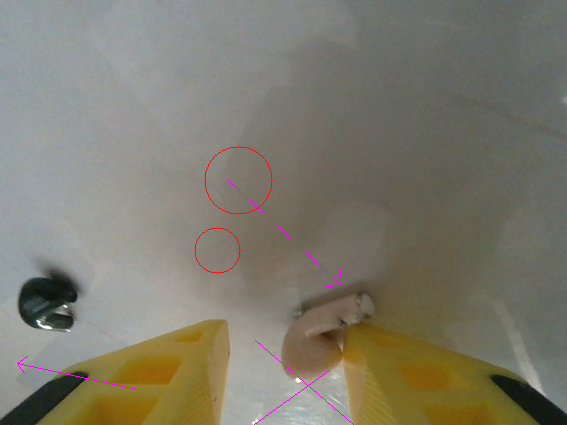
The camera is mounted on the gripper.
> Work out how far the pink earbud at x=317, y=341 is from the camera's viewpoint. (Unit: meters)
~0.086 m
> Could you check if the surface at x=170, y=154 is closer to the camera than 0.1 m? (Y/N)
Y
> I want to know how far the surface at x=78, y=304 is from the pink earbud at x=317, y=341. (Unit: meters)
~0.094 m
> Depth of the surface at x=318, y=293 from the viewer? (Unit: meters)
~0.087 m
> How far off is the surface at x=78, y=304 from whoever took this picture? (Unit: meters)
~0.128 m
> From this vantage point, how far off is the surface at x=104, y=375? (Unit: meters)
~0.063 m
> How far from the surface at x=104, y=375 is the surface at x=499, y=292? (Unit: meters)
~0.079 m
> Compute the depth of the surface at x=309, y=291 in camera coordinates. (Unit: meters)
~0.088 m
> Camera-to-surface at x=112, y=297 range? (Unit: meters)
~0.118 m
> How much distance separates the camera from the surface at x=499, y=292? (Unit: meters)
~0.071 m
